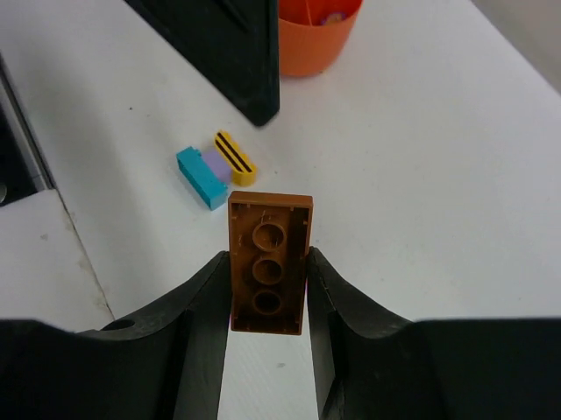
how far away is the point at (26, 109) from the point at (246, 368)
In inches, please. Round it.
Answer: 14 in.
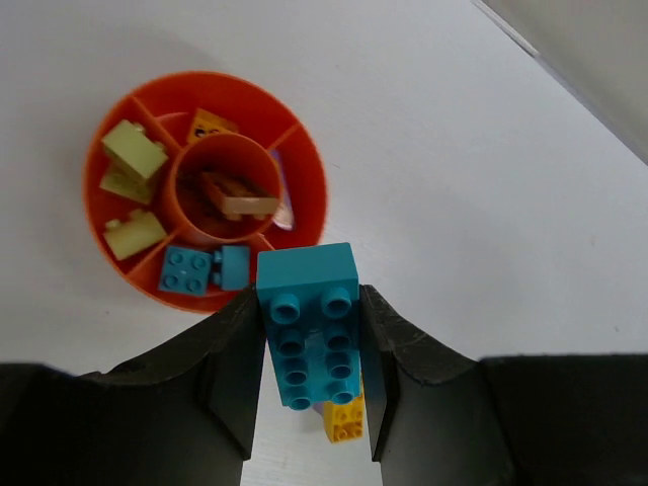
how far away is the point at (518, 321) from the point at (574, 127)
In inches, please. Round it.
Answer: 12 in.
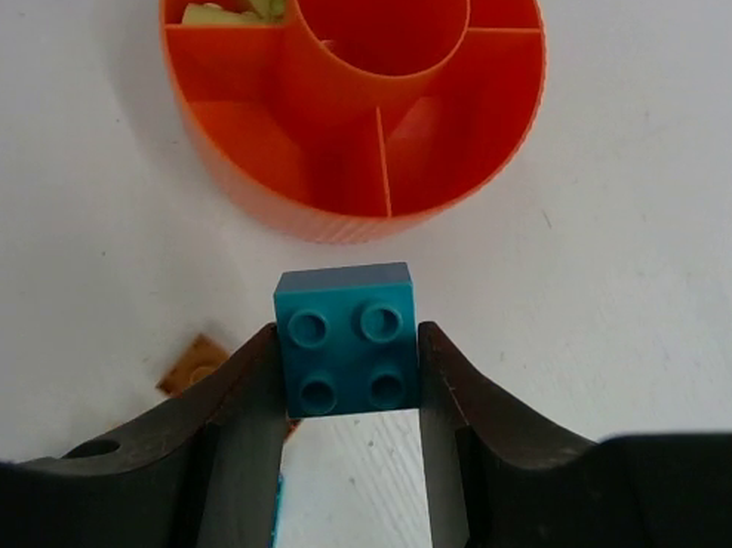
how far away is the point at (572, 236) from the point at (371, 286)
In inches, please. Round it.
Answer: 9 in.
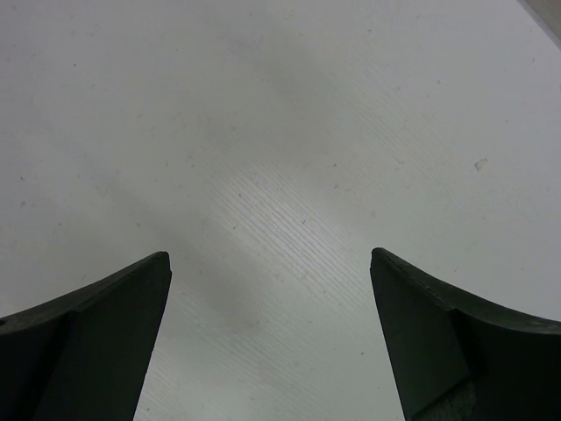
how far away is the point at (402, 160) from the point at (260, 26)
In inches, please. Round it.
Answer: 7 in.
